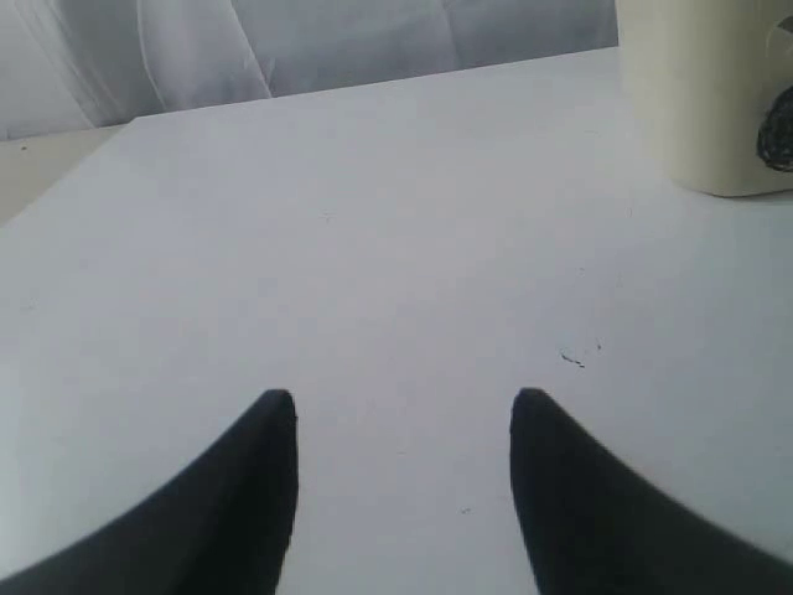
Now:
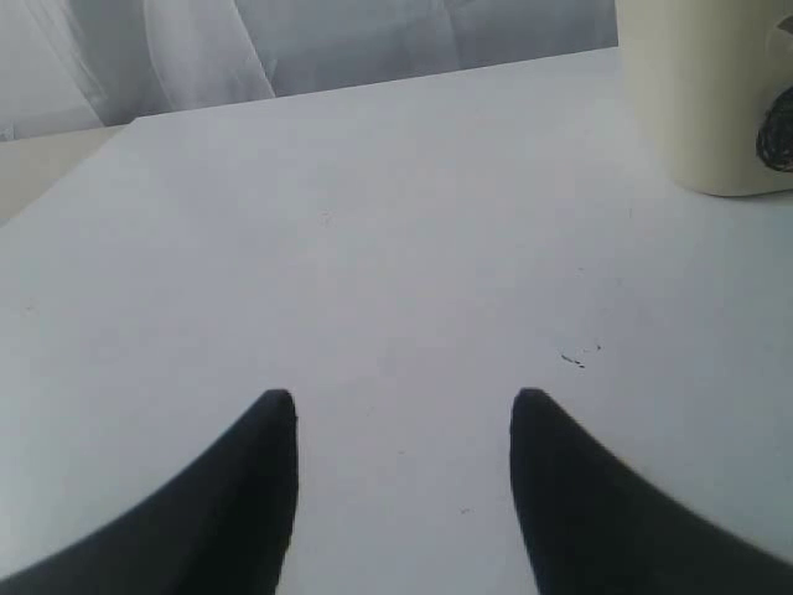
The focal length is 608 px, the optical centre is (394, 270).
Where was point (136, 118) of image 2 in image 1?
[135, 118]
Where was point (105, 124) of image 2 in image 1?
[102, 126]
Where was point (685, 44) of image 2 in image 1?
[685, 43]
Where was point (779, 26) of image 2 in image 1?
[780, 26]
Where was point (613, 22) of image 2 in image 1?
[612, 23]
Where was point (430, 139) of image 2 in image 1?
[429, 139]
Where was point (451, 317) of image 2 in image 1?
[451, 317]
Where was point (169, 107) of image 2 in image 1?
[164, 109]
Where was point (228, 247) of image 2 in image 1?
[226, 247]
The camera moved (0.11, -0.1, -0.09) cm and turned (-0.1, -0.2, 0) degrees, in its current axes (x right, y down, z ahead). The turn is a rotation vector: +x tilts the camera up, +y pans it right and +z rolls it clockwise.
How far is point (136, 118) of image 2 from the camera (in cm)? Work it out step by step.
Match in image 1: (135, 118)
Lens distortion: small
Corrected for the turn = (135, 118) rotated by (0.1, 0.2, 0) degrees = (137, 117)
Parallax in x = 137 - 136 = 1 px, too small to triangulate
Depth: about 86.2 cm
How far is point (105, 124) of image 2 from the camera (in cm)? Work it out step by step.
Match in image 1: (102, 126)
Lens distortion: small
Corrected for the turn = (102, 126) rotated by (0.1, 0.2, 0) degrees = (104, 125)
Parallax in x = 104 - 105 = -1 px, too small to triangulate
Depth: about 87.3 cm
